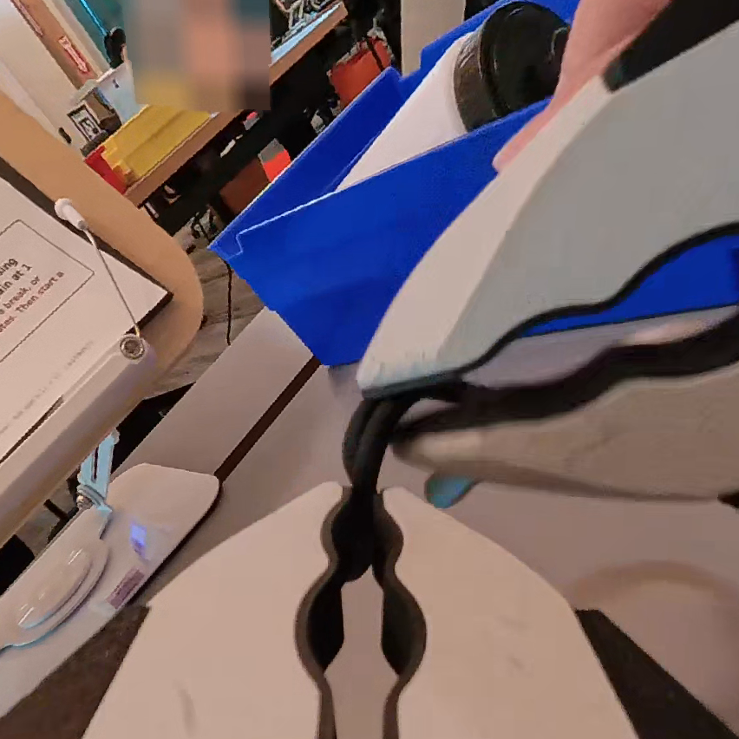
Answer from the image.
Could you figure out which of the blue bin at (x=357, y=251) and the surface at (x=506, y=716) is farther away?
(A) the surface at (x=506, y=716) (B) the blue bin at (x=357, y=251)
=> B
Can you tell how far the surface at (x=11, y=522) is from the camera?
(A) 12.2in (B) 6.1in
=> A
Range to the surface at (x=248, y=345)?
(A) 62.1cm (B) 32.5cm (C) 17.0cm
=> A
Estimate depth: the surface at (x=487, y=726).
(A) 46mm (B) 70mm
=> B
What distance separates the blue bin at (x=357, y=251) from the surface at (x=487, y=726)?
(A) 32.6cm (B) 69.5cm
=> A
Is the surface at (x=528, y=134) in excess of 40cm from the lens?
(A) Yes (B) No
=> B
